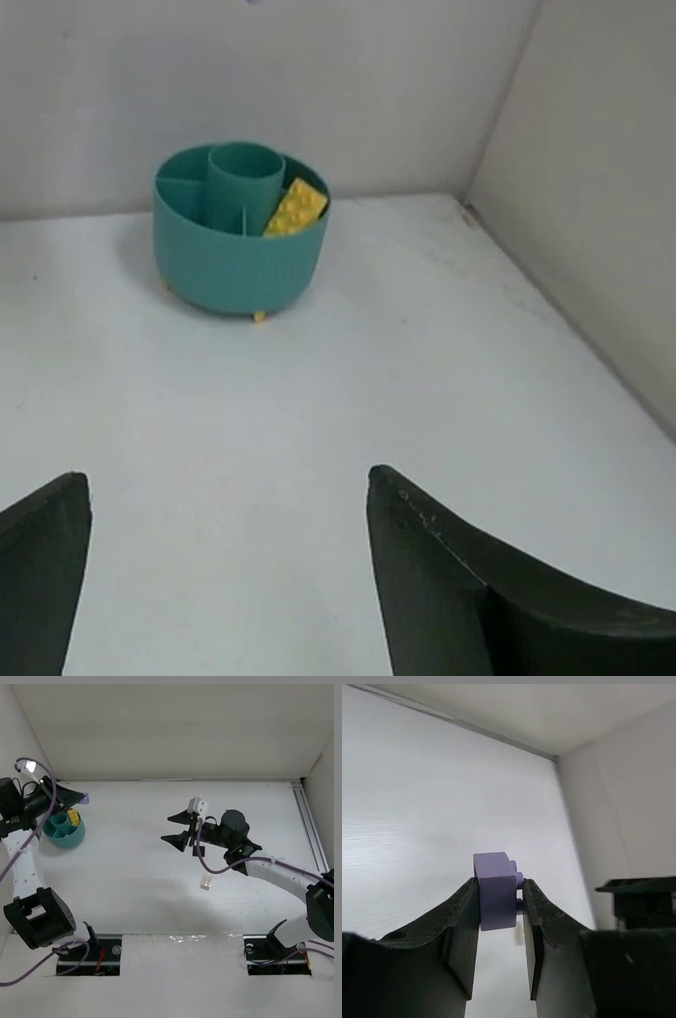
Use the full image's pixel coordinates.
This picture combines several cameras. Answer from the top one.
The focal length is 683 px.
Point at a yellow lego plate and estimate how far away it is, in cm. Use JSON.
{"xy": [298, 209], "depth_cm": 54.2}
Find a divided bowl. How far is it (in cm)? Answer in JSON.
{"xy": [215, 277], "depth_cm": 54.5}
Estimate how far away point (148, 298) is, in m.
0.60
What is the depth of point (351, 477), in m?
0.49
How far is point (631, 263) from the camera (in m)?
0.60
